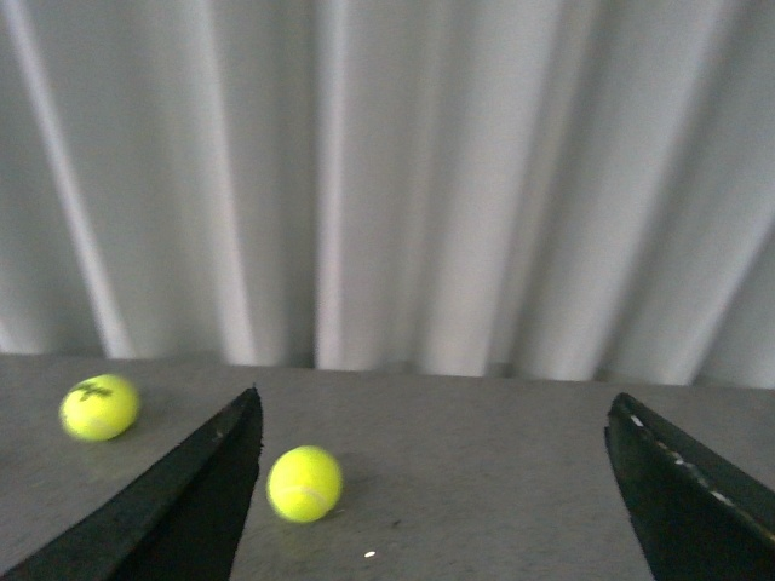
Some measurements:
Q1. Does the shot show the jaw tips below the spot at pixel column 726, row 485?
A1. No.

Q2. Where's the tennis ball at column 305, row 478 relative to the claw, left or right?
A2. Pretty sure it's left.

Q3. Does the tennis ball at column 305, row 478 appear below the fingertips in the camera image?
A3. Yes.

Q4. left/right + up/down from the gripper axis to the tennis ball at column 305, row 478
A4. You'd move 8.5cm left and 29.8cm down.

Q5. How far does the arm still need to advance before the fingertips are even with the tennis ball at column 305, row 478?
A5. Still 22.4cm.

